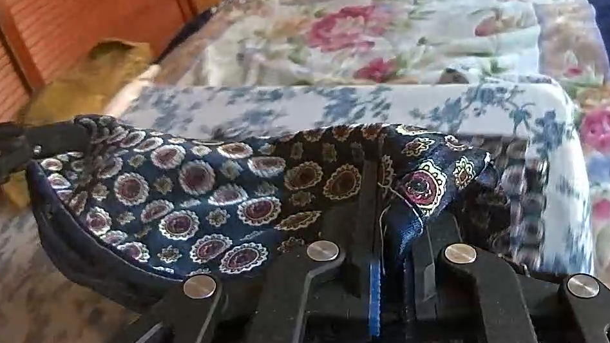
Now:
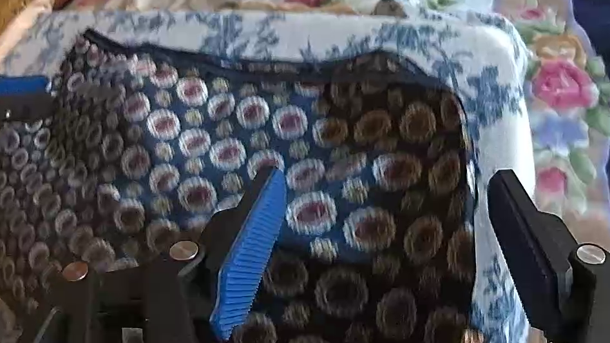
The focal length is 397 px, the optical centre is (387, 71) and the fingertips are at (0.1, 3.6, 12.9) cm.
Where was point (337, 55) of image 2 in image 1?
[437, 116]
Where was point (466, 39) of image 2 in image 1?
[529, 94]
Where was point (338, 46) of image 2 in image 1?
[438, 109]
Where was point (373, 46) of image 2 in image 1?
[464, 105]
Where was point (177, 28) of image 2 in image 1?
[297, 100]
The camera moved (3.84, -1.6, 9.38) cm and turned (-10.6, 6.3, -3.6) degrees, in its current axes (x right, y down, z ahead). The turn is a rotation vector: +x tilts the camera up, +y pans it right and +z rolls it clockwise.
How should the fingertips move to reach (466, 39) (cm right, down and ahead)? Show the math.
Match in image 1: (529, 94)
Lens distortion: too large to triangulate
Estimated depth ≈ 25.4 cm
Right of the camera = (x − centre x) × depth ÷ focal length = (466 − 387) × 25.4 ÷ 397 = 5.1 cm
Down from the camera = (y − centre y) × depth ÷ focal length = (39 − 71) × 25.4 ÷ 397 = -2.0 cm
From the fingertips = (right, down, depth) − fingertips = (5.1, -2.0, 25.4) − (0.1, 3.6, 12.9) = (5.0, -5.6, 12.5) cm
If I closed now, would that point be between the fingertips? no
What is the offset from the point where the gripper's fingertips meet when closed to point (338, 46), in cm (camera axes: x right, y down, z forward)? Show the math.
Match in image 1: (438, 109)
Lens distortion: small
Corrected for the turn = (438, 109) rotated by (10.6, -6.3, 3.6) degrees = (394, 37)
Parallax in x = 394 − 338 = 56 px
Pixels from centre = 394 − 387 = 7 px
Depth = (focal length × move right − pixels from centre × move ahead) ÷ parallax = (397 × 3.84 − 7 × 9.38) ÷ 56 = (1524.48 − 65.66) ÷ 56 = 1458.82 ÷ 56 = 26.1 cm
Right of the camera = (x − centre x) × depth ÷ focal length = (338 − 387) × 26.1 ÷ 397 = -3.2 cm
Down from the camera = (y − centre y) × depth ÷ focal length = (46 − 71) × 26.1 ÷ 397 = -1.6 cm
From the fingertips = (right, down, depth) − fingertips = (-3.2, -1.6, 26.1) − (0.1, 3.6, 12.9) = (-3.3, -5.2, 13.2) cm
If I closed now, would that point be between the fingertips? no
